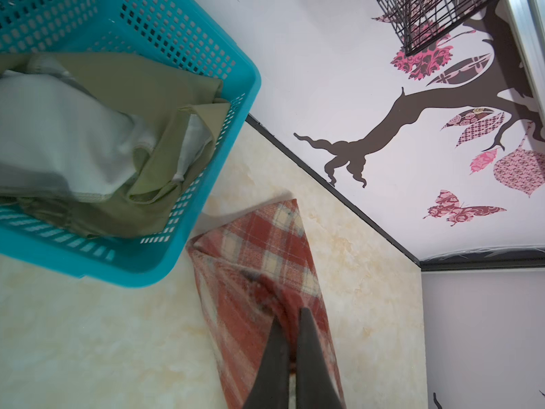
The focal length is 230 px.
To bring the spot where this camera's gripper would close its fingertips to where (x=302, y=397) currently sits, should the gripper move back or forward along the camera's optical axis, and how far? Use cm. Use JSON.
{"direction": "back", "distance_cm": 3.8}

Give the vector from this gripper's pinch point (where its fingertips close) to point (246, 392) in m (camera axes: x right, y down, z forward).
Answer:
(-0.039, 0.178, 0.206)

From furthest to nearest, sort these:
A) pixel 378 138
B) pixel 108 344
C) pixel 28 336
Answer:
1. pixel 378 138
2. pixel 108 344
3. pixel 28 336

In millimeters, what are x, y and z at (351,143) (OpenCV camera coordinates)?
(185, -133, 512)

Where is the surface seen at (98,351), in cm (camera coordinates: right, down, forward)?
(-19.3, 15.4, 27.5)

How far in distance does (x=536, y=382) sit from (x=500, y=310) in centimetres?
16.3

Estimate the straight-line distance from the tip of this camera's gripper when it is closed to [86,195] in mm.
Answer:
261

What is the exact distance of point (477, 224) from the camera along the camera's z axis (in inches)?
24.36

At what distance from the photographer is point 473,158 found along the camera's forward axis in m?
0.459

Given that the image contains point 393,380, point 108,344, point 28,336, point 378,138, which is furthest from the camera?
point 393,380

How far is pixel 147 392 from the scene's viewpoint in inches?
11.45

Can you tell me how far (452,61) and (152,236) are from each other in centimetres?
49.0

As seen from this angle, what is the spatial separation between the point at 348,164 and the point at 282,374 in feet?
1.814

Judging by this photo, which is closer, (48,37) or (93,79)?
(93,79)

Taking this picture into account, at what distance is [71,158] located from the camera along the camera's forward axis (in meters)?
0.253

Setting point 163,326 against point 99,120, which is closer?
point 99,120

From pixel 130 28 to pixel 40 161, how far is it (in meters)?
0.247

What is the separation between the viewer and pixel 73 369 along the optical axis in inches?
10.28

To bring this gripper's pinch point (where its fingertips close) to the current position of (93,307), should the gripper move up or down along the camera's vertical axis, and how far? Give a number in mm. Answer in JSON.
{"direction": "down", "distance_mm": 63}

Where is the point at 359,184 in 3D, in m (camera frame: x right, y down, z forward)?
(0.243, -0.053, 0.613)

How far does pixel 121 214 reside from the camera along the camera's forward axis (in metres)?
0.273

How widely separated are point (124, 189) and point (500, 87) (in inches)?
22.58

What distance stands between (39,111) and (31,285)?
0.167 metres

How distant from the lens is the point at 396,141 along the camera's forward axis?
0.479 m

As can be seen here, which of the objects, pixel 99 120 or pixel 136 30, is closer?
pixel 99 120

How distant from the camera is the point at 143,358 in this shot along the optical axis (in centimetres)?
29.6

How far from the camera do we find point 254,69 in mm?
375
